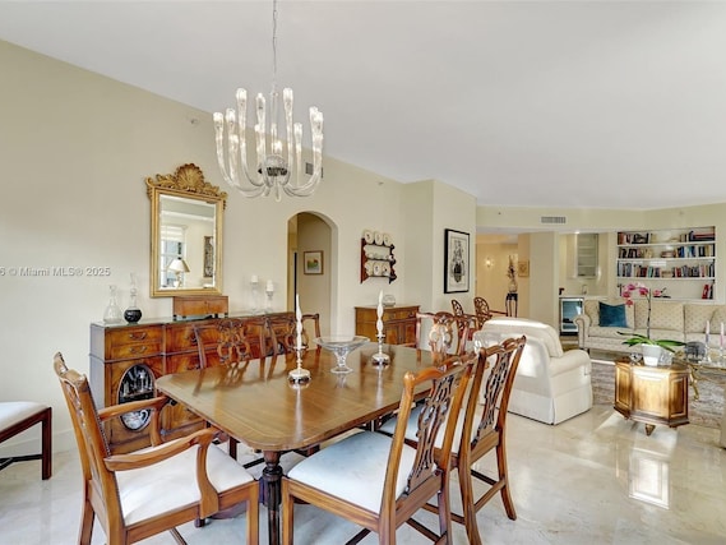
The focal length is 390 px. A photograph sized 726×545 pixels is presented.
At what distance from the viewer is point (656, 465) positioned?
2.78 meters

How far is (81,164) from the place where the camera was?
2.92m

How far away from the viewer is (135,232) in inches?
126

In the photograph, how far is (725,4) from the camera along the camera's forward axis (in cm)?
216

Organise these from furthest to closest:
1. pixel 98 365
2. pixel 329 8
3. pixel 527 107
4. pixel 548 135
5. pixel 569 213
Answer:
pixel 569 213
pixel 548 135
pixel 527 107
pixel 98 365
pixel 329 8

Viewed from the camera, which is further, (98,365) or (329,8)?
(98,365)

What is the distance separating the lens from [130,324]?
2811 mm

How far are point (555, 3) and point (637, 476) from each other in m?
2.98

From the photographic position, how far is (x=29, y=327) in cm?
270

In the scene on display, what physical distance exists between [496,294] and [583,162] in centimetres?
685

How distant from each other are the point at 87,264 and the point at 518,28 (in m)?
3.45

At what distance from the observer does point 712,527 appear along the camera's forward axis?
2086 mm

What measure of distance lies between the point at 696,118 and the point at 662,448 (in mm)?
2980

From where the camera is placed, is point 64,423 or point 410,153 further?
point 410,153

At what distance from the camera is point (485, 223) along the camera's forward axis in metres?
7.99

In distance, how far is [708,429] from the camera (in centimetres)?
345

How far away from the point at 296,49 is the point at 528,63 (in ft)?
5.32

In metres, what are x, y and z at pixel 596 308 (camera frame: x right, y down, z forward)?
(4.22, 0.65, 7.07)

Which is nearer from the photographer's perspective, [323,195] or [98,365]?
[98,365]

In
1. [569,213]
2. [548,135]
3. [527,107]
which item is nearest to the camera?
[527,107]

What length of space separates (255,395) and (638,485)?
2.49 metres

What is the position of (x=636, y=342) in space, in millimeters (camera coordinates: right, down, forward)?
(2412, 621, 3462)

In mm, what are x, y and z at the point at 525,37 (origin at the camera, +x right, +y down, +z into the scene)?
(1018, -1476, 2447)
